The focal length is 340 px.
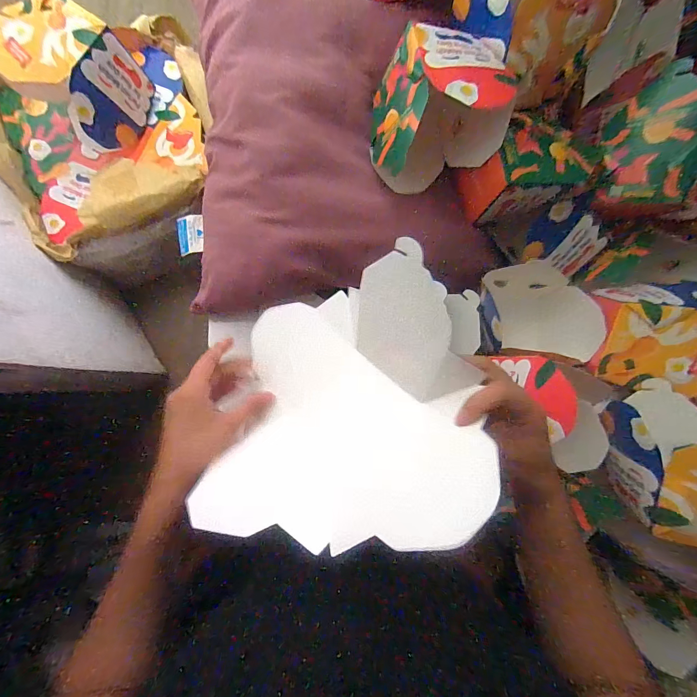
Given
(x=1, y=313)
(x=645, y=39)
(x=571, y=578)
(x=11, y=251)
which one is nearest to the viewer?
(x=571, y=578)

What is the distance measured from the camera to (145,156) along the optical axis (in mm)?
474

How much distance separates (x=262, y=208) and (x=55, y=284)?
270 millimetres

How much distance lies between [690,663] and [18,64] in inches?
44.70

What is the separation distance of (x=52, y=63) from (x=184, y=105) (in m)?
0.145

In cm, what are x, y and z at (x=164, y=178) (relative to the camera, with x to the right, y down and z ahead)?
(-23.5, -21.8, 43.7)

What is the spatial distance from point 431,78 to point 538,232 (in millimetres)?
207

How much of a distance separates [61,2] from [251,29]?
9.28 inches

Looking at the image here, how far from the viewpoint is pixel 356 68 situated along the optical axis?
37.9 centimetres

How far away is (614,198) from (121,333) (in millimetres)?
656

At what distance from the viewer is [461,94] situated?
31.1 cm

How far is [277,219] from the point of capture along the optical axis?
38.3 centimetres

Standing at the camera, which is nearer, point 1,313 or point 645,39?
point 1,313

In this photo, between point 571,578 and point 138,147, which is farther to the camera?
point 138,147

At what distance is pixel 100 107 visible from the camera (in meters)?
0.416

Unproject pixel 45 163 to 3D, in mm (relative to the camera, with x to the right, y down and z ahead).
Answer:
(-411, -250, 465)

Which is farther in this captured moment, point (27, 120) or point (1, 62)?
point (27, 120)

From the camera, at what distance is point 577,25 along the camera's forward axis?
1.101 ft

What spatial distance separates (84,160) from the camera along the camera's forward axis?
46.8 cm

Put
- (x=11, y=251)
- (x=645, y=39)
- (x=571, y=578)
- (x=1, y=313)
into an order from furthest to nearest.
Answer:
(x=645, y=39) → (x=11, y=251) → (x=1, y=313) → (x=571, y=578)

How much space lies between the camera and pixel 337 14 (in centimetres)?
38.3

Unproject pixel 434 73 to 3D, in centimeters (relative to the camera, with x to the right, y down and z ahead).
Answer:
(7.9, -25.4, 31.6)

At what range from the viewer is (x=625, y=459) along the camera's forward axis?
34.2 cm
